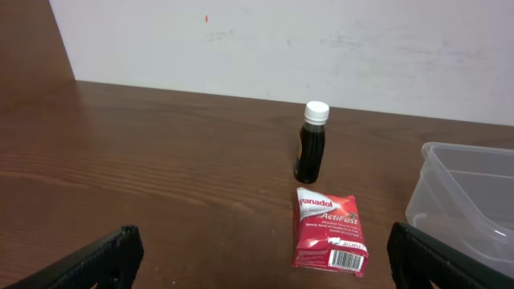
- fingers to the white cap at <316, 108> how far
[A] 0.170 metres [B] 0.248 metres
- B
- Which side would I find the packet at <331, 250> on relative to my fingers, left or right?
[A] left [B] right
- B
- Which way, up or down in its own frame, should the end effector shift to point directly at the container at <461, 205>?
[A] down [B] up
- A
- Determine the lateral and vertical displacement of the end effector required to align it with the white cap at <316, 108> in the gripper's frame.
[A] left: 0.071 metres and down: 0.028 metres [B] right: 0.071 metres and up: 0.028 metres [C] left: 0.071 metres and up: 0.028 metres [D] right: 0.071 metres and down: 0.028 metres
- D
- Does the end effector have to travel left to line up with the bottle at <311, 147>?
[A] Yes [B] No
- B
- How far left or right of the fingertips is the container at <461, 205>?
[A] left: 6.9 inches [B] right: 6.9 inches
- B
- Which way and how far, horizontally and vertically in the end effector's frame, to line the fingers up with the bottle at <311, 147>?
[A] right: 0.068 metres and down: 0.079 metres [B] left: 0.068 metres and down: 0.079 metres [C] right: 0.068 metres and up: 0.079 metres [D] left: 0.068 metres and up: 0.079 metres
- A
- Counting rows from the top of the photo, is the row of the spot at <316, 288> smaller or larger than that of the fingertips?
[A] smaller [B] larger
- B
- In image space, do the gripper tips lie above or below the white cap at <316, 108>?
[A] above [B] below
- B
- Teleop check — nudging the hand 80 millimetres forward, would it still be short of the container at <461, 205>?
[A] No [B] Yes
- B
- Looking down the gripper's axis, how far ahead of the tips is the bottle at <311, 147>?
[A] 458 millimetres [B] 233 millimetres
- B
